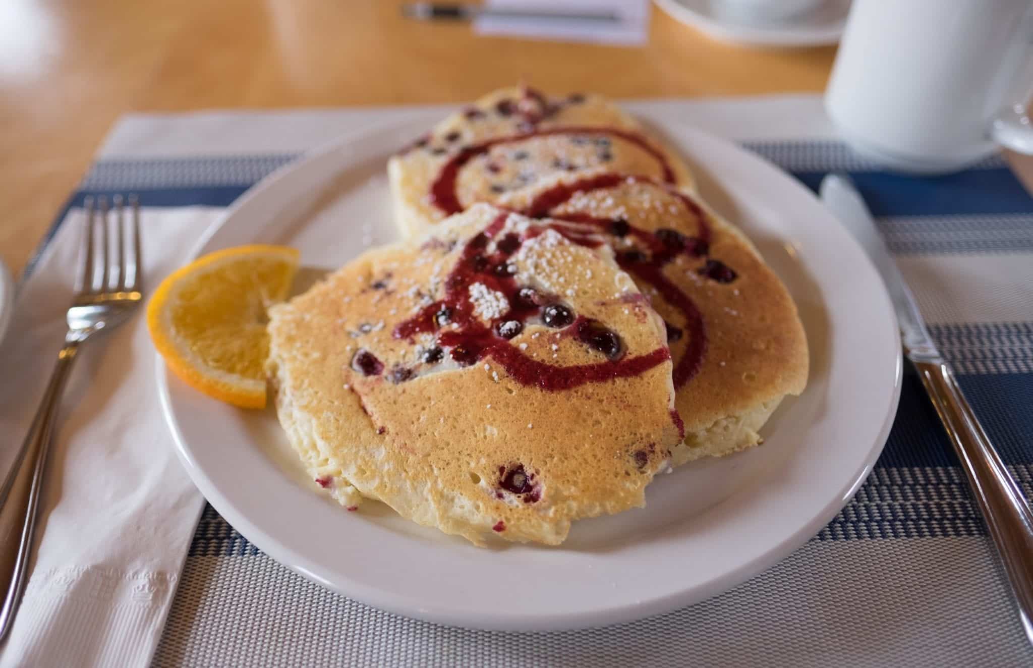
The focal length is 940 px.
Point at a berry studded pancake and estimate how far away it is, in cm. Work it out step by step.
Position in the image: (479, 381)
Endpoints: (269, 362), (672, 396)
Apparent size = sqrt((672 - 269)^2 + (396 - 362)^2) = 404 px
True size: about 14.0 cm
Distance from the camera = focal length * true size / apparent size = 940 * 14.0 / 404 = 32.6 cm
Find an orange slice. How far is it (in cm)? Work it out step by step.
Position in the image: (221, 319)
Endpoints: (196, 389), (250, 246)
Apparent size = sqrt((250 - 196)^2 + (389 - 246)^2) = 153 px
True size: about 5.9 cm
Distance from the camera = focal length * true size / apparent size = 940 * 5.9 / 153 = 36.2 cm
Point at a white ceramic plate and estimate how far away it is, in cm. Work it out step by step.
Position in the image: (598, 553)
Endpoints: (180, 450), (893, 403)
Apparent size = sqrt((893 - 180)^2 + (450 - 403)^2) = 715 px
True size: about 24.1 cm
Distance from the camera = focal length * true size / apparent size = 940 * 24.1 / 715 = 31.7 cm
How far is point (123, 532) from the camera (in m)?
0.320
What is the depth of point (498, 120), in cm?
47.0
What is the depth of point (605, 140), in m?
0.450
